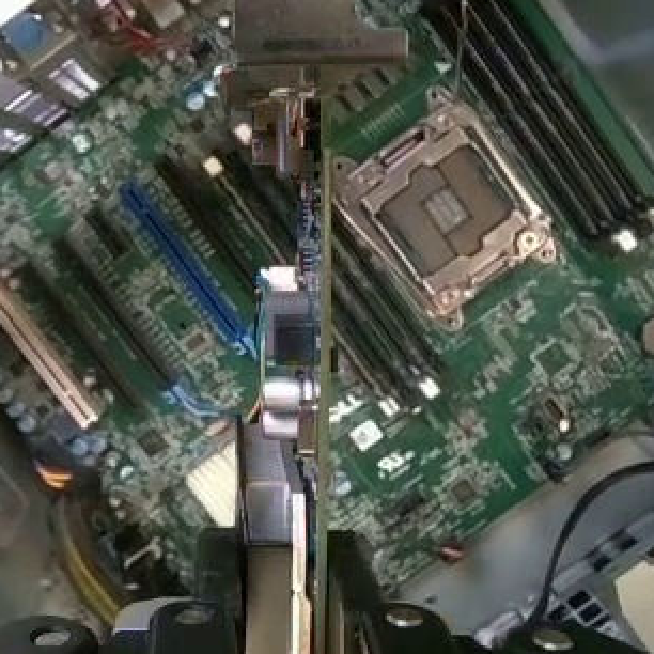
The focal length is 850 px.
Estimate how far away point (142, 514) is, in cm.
42.2
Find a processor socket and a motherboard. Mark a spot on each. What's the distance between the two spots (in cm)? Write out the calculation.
Processor socket: at (439, 201), depth ≈ 40.1 cm
Motherboard: at (528, 298), depth ≈ 40.9 cm
Difference in the image plane ≈ 6.5 cm
Depth difference = 40.9 - 40.1 = 0.8 cm
Distance = √(difference in the image plane² + depth difference²) = √(6.5² + 0.8²) = 6.5 cm
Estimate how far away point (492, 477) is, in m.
0.421
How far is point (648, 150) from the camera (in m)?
0.393
